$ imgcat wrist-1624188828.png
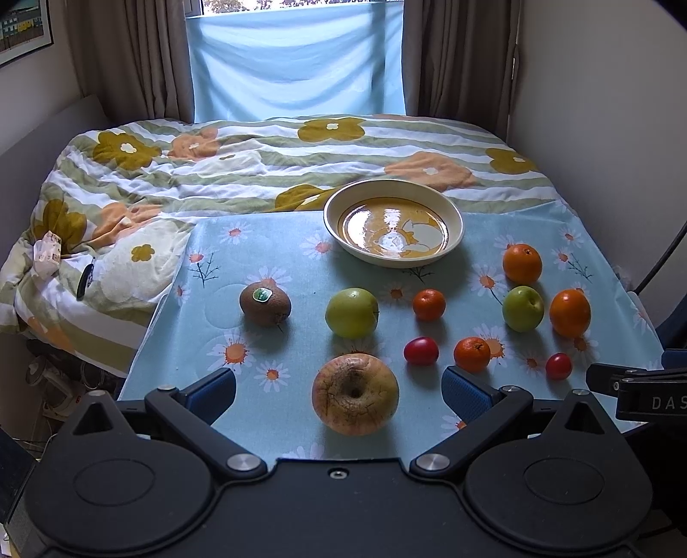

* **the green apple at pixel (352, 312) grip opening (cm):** 5
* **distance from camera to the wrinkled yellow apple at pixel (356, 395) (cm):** 25
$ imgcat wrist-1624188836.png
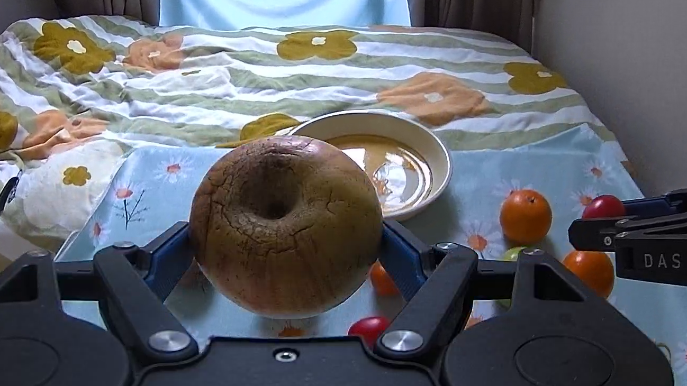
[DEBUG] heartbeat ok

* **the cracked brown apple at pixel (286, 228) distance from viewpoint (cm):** 12
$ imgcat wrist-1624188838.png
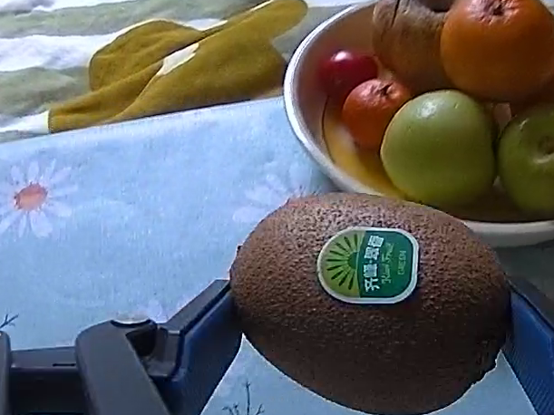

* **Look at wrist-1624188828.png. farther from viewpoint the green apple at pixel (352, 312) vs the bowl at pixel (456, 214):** bowl
